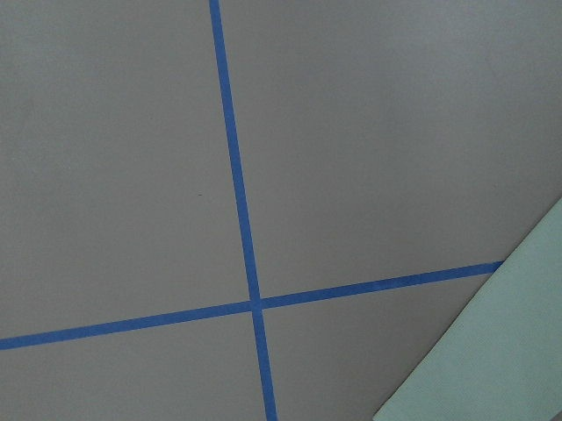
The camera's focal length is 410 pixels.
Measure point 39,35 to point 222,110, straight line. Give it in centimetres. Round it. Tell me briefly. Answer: Approximately 20 cm.
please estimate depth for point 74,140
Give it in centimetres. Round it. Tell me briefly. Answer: 40 cm from the camera.
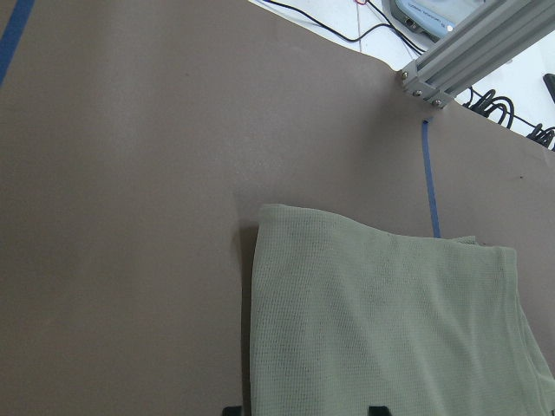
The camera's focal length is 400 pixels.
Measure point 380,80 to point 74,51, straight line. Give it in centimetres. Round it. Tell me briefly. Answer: Approximately 31 cm.
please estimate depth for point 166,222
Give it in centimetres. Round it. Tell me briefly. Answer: 28 cm from the camera.
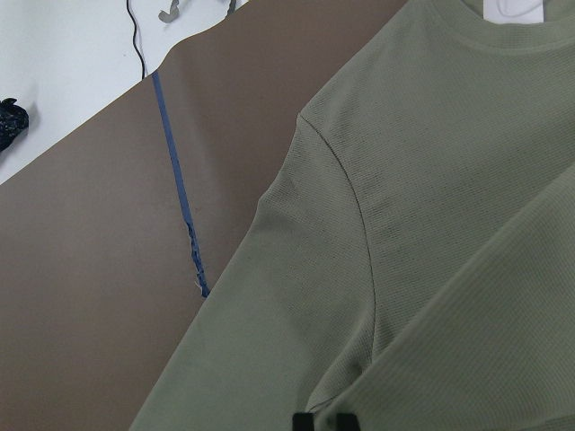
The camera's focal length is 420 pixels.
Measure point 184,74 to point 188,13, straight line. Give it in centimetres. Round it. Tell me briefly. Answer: Approximately 23 cm.
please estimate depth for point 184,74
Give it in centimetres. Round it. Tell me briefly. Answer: 47 cm from the camera.
